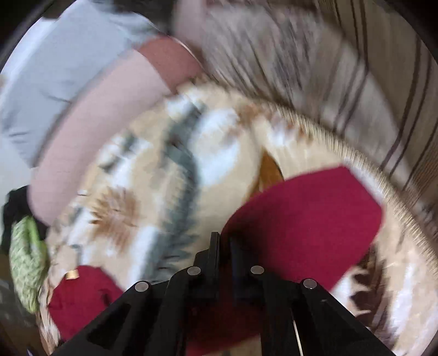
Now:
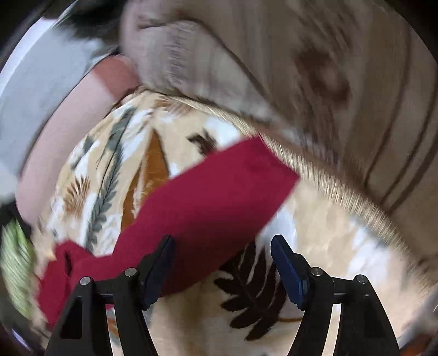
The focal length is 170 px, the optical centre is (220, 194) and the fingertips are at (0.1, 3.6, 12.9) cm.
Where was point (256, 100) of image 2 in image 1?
[396, 155]
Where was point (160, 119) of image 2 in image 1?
[270, 138]
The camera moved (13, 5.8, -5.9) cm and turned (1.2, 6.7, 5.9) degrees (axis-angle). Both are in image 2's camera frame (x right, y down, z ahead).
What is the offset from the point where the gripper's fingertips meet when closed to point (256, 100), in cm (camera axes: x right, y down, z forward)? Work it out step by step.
Same point in image 1: (396, 155)
Lens distortion: too large to triangulate
Estimated depth ≈ 17.7 cm
Right of the camera ≈ 4.3 cm
Down from the camera ≈ -11.2 cm
Offset = (right, down, depth) − fingertips = (4.3, -11.2, 17.7) − (0.1, 3.6, 12.9) = (4.2, -14.8, 4.8) cm
Between the fingers? no
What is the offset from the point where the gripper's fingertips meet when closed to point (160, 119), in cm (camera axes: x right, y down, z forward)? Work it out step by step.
Same point in image 1: (270, 138)
Lens distortion: too large to triangulate
Estimated depth ≈ 25.7 cm
Right of the camera ≈ -10.2 cm
Down from the camera ≈ -12.8 cm
Offset = (right, down, depth) − fingertips = (-10.2, -12.8, 25.7) − (0.1, 3.6, 12.9) = (-10.3, -16.4, 12.8) cm
Between the fingers? no
